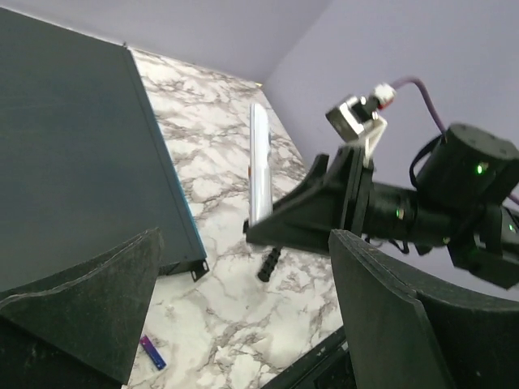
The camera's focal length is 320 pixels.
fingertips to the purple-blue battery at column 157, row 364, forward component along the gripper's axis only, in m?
roughly 0.006 m
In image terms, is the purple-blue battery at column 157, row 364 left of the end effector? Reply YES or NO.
YES
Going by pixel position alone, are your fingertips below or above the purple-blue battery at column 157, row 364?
above
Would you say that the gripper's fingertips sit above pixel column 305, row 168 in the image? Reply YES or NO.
NO
